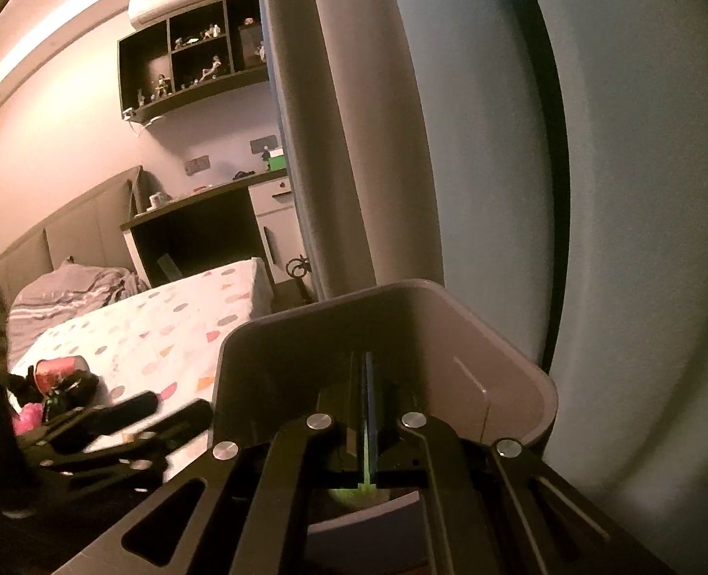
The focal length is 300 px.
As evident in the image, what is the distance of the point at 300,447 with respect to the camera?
0.070 meters

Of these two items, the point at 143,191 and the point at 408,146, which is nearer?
the point at 408,146

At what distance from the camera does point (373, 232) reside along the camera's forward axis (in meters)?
0.361

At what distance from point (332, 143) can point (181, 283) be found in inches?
18.58

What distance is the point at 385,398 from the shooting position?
0.093 meters

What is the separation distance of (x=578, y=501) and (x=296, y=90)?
1.504 ft

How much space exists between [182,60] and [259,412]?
1.936 metres

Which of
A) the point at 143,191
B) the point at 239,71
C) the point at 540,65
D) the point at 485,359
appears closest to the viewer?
the point at 540,65

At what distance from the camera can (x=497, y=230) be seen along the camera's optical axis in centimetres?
19.0

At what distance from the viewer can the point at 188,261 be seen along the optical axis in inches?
63.30

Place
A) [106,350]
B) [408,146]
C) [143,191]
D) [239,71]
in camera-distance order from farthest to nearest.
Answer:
[143,191]
[239,71]
[106,350]
[408,146]

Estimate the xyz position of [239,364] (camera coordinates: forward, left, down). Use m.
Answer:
(0.282, 0.115, 0.076)

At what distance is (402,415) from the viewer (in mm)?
82

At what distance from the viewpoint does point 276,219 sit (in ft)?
4.543

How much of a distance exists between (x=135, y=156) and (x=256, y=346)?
2002 mm

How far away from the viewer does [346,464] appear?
0.229 feet

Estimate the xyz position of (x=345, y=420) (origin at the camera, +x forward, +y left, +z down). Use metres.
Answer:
(0.085, 0.003, 0.040)

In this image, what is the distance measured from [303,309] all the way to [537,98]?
0.285 metres

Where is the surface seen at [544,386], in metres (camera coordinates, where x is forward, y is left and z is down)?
(0.165, -0.126, 0.066)

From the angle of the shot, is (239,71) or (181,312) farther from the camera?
(239,71)

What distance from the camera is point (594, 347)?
10.1 centimetres

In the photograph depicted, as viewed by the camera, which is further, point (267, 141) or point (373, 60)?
point (267, 141)

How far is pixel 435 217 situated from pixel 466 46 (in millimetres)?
180
